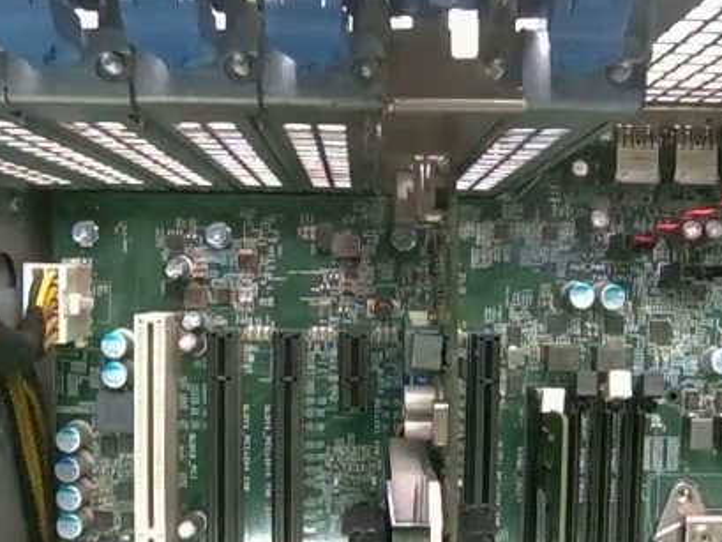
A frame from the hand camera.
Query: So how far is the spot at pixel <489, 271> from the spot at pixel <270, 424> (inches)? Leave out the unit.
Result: 3.3
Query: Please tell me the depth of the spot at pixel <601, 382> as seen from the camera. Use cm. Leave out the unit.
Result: 20.9
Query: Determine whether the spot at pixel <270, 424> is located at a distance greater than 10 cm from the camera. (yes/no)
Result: Yes.
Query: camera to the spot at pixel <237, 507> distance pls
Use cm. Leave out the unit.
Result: 21.8
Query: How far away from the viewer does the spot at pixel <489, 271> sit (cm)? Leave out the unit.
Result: 22.0
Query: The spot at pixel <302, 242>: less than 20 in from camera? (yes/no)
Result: Yes.
